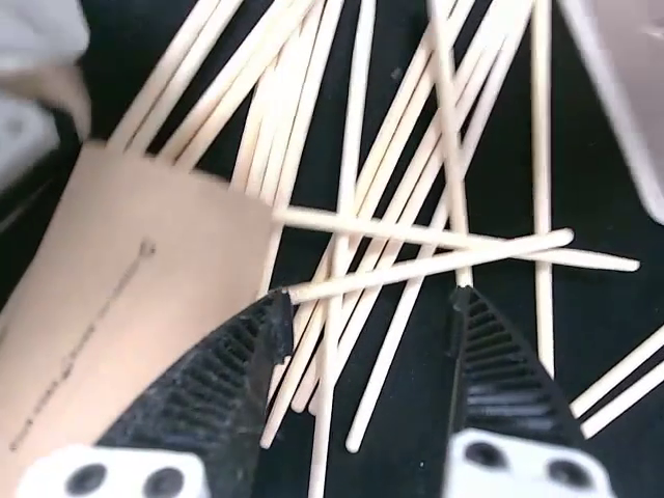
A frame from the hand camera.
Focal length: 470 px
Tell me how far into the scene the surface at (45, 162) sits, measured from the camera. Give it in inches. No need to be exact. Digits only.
6
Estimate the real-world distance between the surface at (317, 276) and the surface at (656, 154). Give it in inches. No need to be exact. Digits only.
6
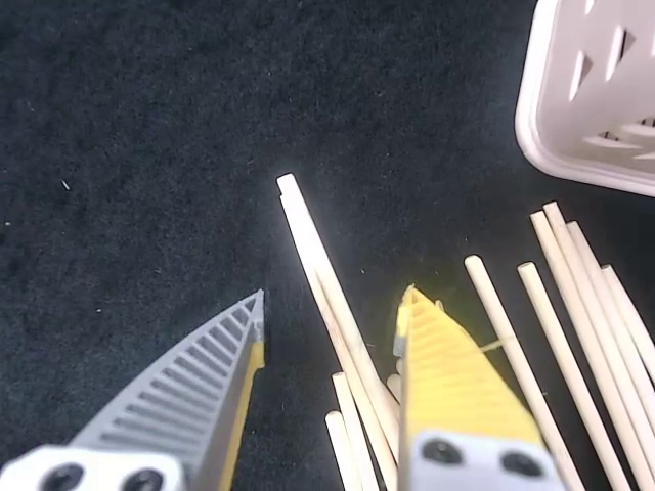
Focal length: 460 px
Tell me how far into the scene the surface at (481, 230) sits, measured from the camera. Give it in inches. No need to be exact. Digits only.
7
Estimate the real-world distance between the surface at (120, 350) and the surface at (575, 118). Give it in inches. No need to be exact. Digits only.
7
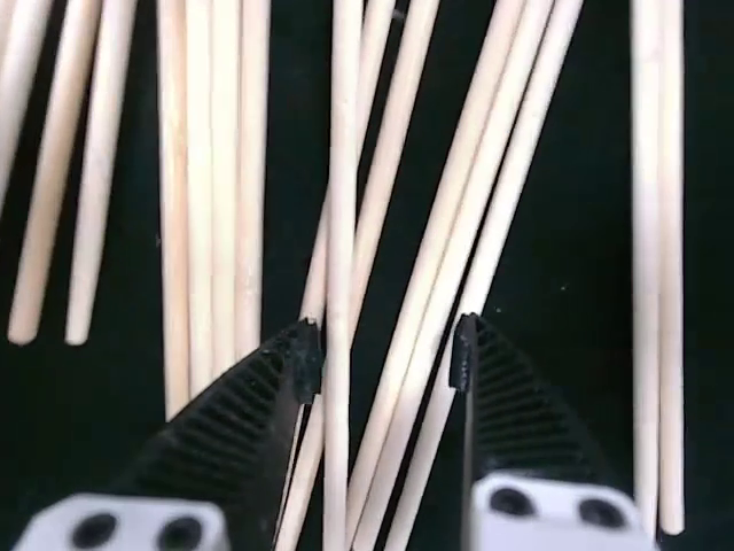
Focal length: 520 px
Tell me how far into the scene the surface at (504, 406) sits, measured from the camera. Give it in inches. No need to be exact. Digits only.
4
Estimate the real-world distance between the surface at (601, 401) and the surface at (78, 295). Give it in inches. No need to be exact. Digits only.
5
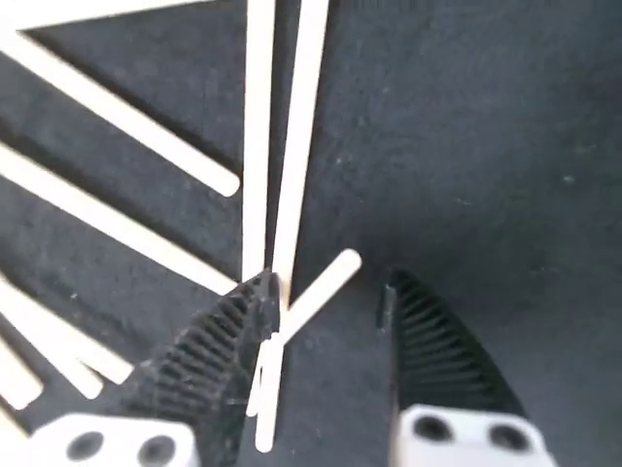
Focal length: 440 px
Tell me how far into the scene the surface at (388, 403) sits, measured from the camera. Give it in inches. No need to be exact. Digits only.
6
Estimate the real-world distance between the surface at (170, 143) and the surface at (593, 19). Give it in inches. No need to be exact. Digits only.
4
